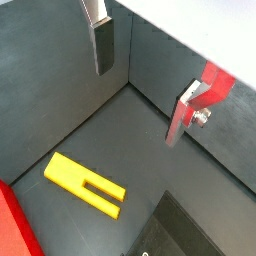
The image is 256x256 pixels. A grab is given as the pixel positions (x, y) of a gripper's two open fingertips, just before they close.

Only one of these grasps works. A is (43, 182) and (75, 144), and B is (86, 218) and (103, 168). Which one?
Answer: B

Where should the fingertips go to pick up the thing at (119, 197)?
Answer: [[75, 205], [92, 166]]

